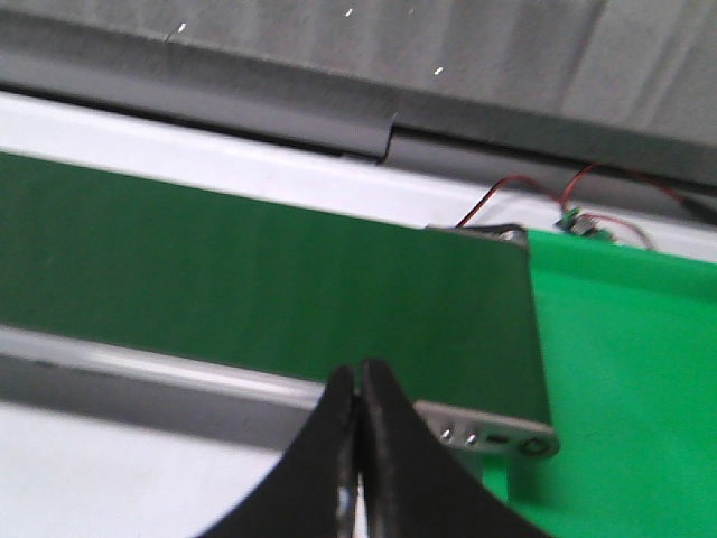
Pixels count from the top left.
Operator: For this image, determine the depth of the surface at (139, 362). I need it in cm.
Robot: About 30.2cm.
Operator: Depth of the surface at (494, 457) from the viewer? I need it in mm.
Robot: Roughly 321mm.
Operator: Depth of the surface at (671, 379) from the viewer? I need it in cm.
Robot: About 41.6cm.
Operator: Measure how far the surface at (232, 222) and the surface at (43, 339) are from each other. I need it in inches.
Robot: 5.4in or so.
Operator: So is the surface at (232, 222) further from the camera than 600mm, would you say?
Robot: no
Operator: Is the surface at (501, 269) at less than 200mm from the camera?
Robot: no
